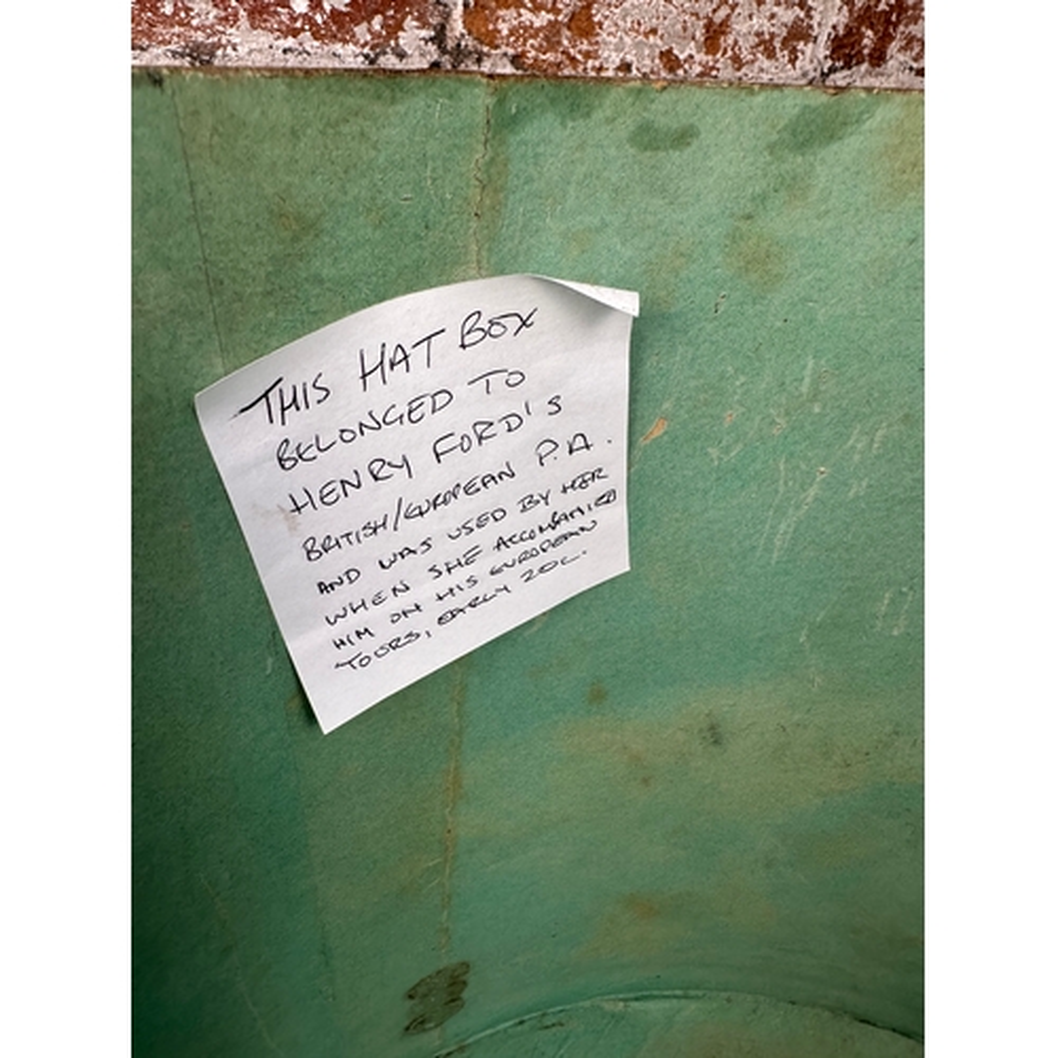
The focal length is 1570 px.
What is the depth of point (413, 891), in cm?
34.6
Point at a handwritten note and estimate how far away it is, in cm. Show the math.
Position in the image: (428, 475)
Endpoints: (276, 610), (635, 297)
Size in the image = sqrt((635 - 276)^2 + (610 - 297)^2) = 476 px
True size ≈ 8.6 cm
Depth = focal length * true size / size in the image = 1570 * 8.6 / 476 = 28.4 cm
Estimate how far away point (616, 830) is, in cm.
35.5
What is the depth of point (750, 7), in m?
0.26
